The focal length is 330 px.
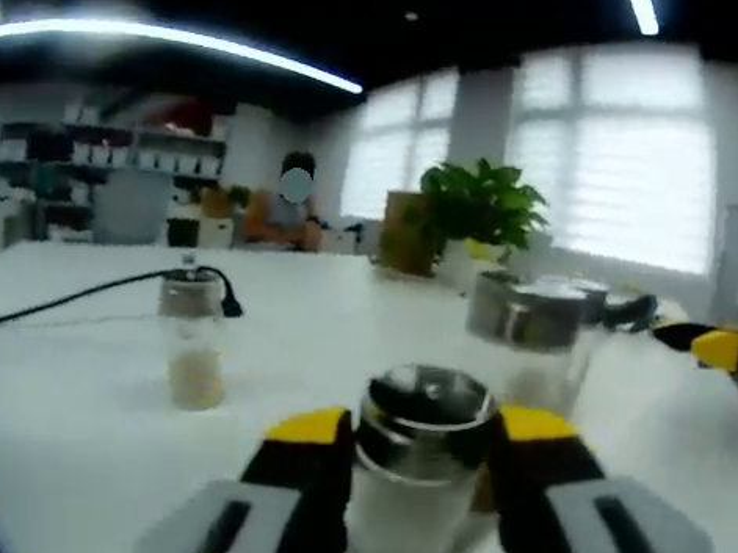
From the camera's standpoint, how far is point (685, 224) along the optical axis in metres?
1.31

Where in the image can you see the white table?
(54,411)

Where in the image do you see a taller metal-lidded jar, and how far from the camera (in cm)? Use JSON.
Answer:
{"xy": [528, 340], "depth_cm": 12.0}

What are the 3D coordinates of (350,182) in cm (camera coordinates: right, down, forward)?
(-27.6, -126.1, 429.2)

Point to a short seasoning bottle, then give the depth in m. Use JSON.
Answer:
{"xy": [414, 477], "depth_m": 0.086}

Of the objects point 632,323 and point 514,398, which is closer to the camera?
point 514,398

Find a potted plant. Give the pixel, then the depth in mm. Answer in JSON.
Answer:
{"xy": [486, 213], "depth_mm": 815}

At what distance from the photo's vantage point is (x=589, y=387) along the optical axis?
11.06 inches

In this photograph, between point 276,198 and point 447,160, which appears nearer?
point 276,198

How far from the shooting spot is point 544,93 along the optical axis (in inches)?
83.32

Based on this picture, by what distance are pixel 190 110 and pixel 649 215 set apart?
568.7cm

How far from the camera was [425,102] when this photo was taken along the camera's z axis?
322.6 centimetres

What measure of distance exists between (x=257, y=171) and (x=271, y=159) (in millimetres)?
329

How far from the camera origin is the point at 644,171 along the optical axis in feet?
5.03

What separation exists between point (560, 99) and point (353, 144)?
2.90 metres

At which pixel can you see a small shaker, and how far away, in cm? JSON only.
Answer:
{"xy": [193, 348], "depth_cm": 18.7}

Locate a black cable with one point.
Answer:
(54,306)

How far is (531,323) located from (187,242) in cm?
286.3

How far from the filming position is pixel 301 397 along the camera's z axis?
24.1 cm

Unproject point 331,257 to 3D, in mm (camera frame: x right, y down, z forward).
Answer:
(-130, -64, 1118)

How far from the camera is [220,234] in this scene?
8.333 feet

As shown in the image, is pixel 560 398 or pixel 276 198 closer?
pixel 560 398

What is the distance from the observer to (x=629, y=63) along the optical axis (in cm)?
147.8
